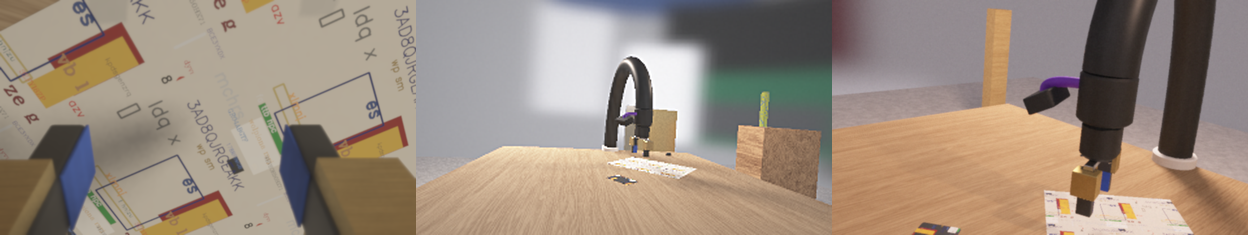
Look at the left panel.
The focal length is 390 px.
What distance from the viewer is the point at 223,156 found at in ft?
0.637

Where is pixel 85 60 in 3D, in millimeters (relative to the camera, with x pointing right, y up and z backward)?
(-53, 24, -166)

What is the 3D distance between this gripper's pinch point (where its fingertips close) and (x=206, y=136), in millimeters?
51

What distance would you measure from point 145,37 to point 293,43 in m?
0.064

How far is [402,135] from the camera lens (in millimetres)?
196

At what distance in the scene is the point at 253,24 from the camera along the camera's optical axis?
0.164m

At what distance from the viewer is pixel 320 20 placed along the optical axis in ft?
0.541

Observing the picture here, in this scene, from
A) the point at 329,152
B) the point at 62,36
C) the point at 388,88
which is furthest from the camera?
the point at 388,88

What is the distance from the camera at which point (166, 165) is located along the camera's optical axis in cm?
19.4

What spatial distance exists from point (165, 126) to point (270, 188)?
6.7cm

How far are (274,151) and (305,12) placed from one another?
0.070 meters

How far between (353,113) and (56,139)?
0.136 metres

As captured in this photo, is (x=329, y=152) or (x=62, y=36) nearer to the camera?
(x=329, y=152)

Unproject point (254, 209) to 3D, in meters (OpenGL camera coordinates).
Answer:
(0.026, -0.051, -0.212)

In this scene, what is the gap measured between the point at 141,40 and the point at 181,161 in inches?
2.53

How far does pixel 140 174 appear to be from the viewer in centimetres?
19.6

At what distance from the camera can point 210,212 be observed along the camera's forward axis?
21.1 cm

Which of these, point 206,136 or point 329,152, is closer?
point 329,152

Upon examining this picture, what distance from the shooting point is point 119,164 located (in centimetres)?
19.2

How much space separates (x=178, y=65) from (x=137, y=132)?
3.9cm

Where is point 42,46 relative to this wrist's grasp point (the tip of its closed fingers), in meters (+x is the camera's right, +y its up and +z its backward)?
(-0.063, 0.041, -0.024)

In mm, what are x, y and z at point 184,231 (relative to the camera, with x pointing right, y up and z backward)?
(-13, -64, -216)

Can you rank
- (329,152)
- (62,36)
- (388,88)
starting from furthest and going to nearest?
(388,88) > (62,36) > (329,152)

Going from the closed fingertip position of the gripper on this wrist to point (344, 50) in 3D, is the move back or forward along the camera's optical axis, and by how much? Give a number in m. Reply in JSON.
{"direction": "forward", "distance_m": 0.034}

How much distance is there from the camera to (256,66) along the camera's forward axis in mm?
173

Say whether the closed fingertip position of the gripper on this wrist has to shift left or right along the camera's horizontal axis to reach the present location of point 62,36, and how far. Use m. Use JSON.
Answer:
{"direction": "left", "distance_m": 0.054}
